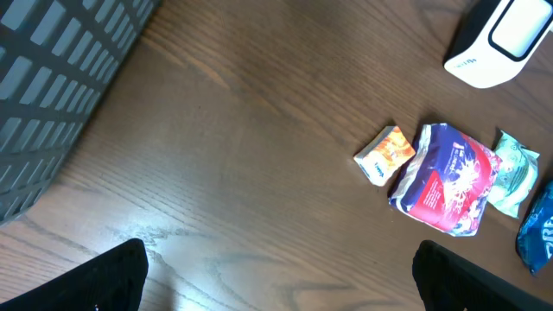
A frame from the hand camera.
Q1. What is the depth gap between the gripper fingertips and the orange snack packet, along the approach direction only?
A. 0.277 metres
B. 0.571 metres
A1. A

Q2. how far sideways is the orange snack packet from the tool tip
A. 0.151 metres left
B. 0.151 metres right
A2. B

